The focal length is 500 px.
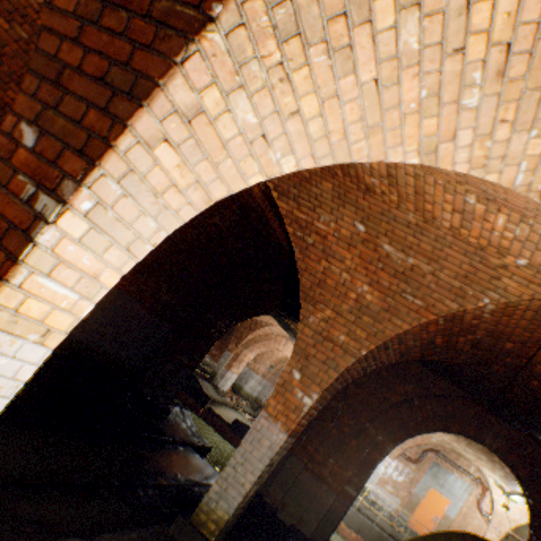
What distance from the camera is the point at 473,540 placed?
10.9 meters

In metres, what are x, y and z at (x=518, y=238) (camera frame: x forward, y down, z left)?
(4.16, -0.25, -2.04)

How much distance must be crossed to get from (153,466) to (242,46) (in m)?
9.41

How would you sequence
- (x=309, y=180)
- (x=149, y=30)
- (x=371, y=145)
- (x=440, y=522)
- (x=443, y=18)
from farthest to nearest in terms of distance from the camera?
(x=440, y=522), (x=309, y=180), (x=371, y=145), (x=443, y=18), (x=149, y=30)

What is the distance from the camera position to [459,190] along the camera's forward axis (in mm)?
4098

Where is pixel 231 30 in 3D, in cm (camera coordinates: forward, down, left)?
(183, -85, 14)

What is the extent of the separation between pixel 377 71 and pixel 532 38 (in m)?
0.64

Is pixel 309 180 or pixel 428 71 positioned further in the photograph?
pixel 309 180

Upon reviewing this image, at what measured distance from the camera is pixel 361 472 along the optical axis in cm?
1039

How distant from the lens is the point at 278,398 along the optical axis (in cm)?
649

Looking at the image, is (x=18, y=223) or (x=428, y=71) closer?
(x=18, y=223)

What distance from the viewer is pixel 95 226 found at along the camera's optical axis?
2.08 meters

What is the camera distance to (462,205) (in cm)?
427

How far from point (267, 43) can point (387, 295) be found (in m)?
4.33

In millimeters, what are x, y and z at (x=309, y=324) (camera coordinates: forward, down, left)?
(6534, 713, -514)

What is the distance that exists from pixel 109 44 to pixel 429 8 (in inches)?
49.1

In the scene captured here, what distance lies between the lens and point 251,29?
186 centimetres

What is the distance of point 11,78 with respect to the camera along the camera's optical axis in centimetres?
625

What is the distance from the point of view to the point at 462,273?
5.08 metres

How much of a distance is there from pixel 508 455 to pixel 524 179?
854 centimetres

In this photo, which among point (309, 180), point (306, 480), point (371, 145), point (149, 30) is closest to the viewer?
point (149, 30)

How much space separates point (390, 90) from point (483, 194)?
1.91 metres
